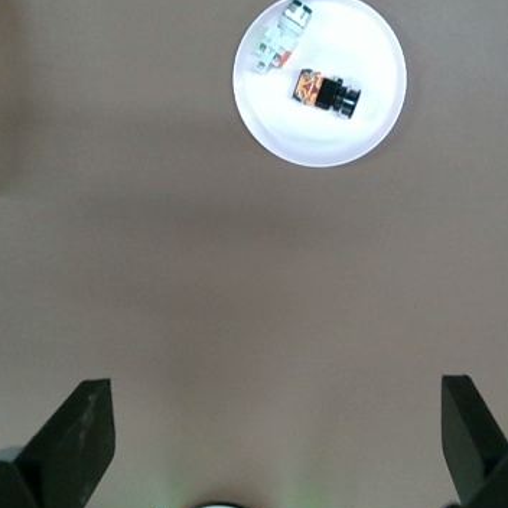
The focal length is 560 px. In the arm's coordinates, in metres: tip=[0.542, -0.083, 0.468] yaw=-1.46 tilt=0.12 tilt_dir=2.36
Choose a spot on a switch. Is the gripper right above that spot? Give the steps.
Switch: at (326, 94)
Where the gripper would land: (338, 159)
Offset right in the picture ≈ -0.011 m
Offset up in the picture ≈ 0.071 m
Picture right, in the arm's axes = (cos(yaw), sin(yaw)) = (cos(-1.46), sin(-1.46)) = (0.111, -0.994)
Picture up, in the arm's axes = (-sin(yaw), cos(yaw)) = (0.994, 0.111)
Move = offset right × picture right + offset up × picture up = -0.011 × (0.111, -0.994) + 0.071 × (0.994, 0.111) = (0.069, 0.019) m
Goal = tip + move = (0.542, -0.083) + (0.069, 0.019) = (0.611, -0.064) m
Distance to move = √(0.069² + 0.019²) = 0.072 m
Lined up (within 0.02 m)? 0.072 ≥ 0.02, so no
